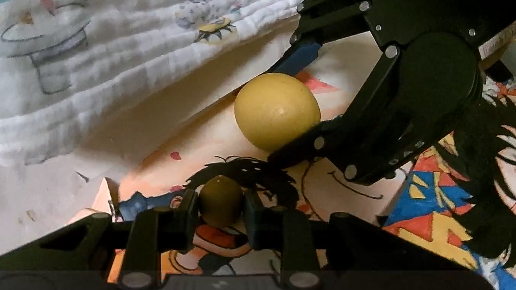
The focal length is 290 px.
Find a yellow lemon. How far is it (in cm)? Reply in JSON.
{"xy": [276, 108], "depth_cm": 17.3}
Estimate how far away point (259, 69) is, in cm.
22.7
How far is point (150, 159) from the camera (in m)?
0.208
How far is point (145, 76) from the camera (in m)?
0.122
